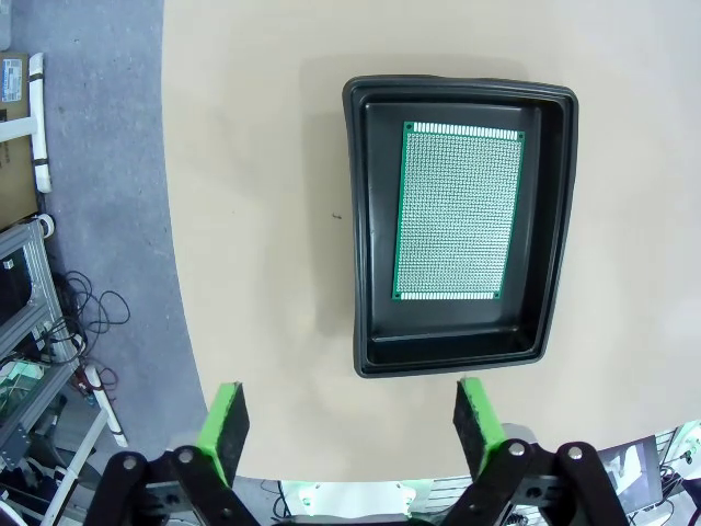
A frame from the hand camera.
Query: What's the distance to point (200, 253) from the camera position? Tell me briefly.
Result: I'd say 10.1in.
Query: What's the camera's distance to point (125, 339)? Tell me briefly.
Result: It's about 52.0in away.
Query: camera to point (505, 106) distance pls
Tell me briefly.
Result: It's about 8.5in away.
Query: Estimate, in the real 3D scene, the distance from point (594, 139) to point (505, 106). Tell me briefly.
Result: It's about 3.0in.
